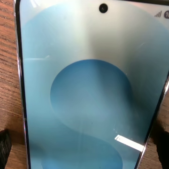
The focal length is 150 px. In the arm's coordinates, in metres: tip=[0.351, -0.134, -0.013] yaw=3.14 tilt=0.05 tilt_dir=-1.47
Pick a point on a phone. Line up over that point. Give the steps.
Phone: pixel (96, 94)
Spot straight below the gripper: (84, 138)
Offset right in the image: about 0.005 m
Offset up in the image: about 0.035 m
Image right, in the arm's axes = (cos(yaw), sin(yaw)) = (cos(3.14), sin(3.14)) = (-1.000, 0.002)
Image up, in the arm's axes = (-sin(yaw), cos(yaw)) = (-0.002, -1.000)
Move = offset right * image right + offset up * image up = 0.005 * (-1.000, 0.002) + 0.035 * (-0.002, -1.000) = (-0.005, -0.035) m
Target = tip + move = (0.351, -0.134) + (-0.005, -0.035) = (0.346, -0.169) m
Length of the move = sqrt((-0.005)^2 + (-0.035)^2) = 0.035 m
Lined up already (within 0.02 m)? 0.035 >= 0.02, so no
